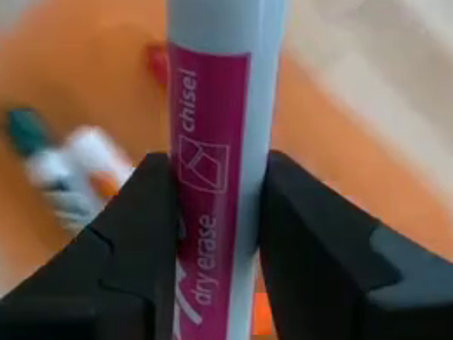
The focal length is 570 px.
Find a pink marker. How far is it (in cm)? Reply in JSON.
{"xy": [218, 91], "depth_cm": 8.2}
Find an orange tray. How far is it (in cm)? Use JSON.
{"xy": [366, 187], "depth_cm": 28.5}
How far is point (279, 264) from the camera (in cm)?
8.8
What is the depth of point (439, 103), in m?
0.302
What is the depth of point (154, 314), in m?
0.059
